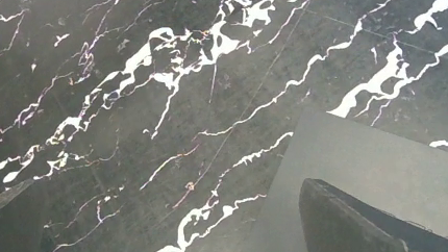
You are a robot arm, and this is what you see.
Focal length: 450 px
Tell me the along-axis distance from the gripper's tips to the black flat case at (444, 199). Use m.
approximately 0.042 meters

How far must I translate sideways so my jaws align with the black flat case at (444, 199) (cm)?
right by 14.4 centimeters

